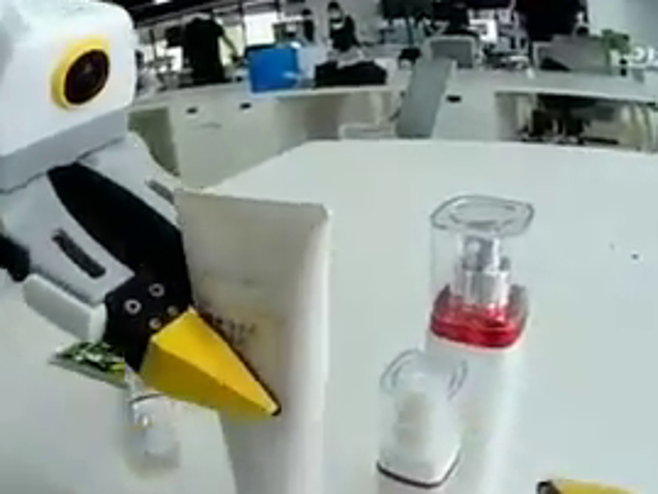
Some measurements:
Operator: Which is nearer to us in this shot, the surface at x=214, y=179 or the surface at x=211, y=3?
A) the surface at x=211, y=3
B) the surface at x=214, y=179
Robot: B) the surface at x=214, y=179
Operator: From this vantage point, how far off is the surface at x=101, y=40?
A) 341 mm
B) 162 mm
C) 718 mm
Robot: B) 162 mm
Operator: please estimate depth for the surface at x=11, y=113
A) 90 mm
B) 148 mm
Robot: B) 148 mm
